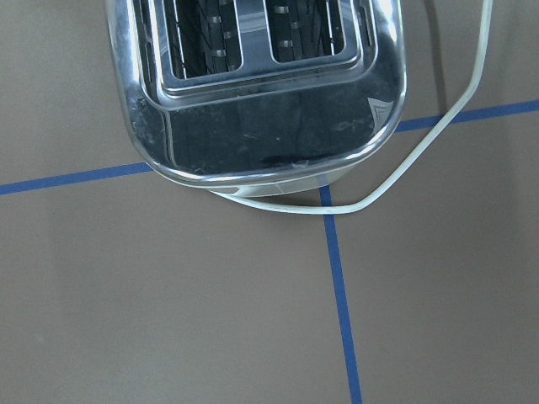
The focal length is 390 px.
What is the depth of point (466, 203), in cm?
36.9
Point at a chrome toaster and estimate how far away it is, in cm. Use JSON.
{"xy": [253, 97], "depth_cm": 20.0}
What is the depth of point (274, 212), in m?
0.38
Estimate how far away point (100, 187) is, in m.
0.40
